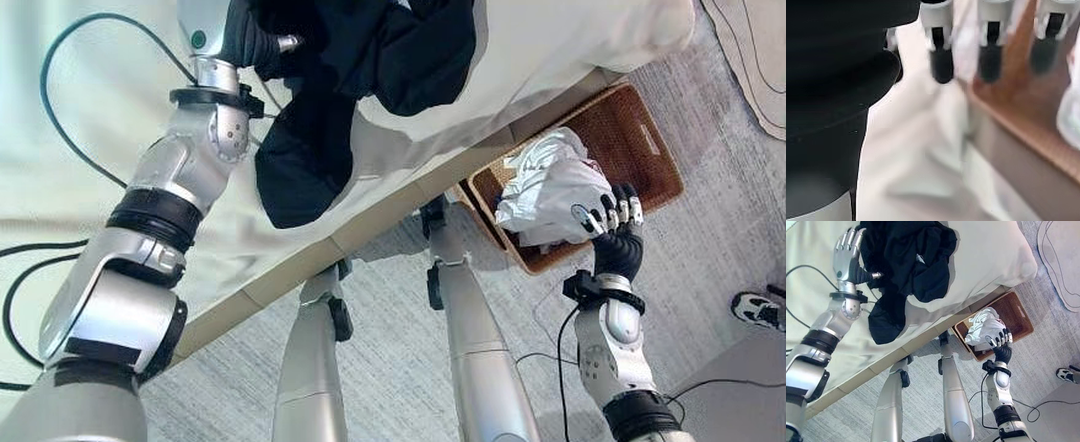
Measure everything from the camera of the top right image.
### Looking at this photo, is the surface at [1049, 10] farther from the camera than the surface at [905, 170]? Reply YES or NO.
NO

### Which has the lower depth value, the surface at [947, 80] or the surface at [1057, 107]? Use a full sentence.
In this photo, of the surface at [947, 80] and the surface at [1057, 107], the one closer to the camera is the surface at [947, 80].

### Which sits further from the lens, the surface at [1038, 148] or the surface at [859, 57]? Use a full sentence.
Between the surface at [859, 57] and the surface at [1038, 148], the one lying at greater depth is the surface at [1038, 148].

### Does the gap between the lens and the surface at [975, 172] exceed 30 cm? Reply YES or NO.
YES

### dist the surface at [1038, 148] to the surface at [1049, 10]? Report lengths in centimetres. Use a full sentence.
The surface at [1038, 148] and the surface at [1049, 10] sit about 24.4 cm from each other.

